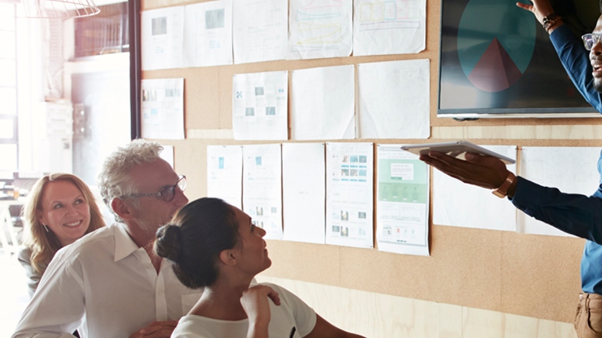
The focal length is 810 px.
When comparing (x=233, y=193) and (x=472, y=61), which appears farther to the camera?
(x=233, y=193)

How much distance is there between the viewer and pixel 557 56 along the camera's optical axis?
2.68 meters

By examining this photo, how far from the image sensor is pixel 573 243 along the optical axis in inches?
105

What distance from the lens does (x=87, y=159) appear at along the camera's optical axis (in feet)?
15.0

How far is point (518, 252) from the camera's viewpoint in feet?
9.24

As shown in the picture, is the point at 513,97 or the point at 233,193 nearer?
the point at 513,97

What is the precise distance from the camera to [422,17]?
10.2ft

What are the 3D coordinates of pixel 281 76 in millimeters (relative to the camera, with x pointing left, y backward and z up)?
(86, -3658, 408)

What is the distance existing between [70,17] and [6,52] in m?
7.46

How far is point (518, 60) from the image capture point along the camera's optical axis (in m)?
2.78

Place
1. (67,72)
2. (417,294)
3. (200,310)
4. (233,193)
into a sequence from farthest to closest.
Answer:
(67,72) > (233,193) > (417,294) > (200,310)

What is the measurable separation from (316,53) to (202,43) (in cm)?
78

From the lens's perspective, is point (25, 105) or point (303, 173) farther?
point (25, 105)

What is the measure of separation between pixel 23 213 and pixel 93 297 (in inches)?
43.5

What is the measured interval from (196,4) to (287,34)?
68 cm

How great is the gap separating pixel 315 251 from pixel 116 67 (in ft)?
5.66

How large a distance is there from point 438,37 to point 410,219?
2.30ft

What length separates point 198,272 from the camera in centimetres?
197

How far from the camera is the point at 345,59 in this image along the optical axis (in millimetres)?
3414

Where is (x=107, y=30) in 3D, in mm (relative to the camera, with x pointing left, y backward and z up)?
(1058, -4557, 758)

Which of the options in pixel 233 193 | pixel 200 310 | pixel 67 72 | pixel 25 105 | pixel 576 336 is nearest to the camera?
pixel 200 310

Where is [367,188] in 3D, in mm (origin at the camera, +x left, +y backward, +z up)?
(-271, -3318, -80)

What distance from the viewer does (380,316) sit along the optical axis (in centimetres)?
329
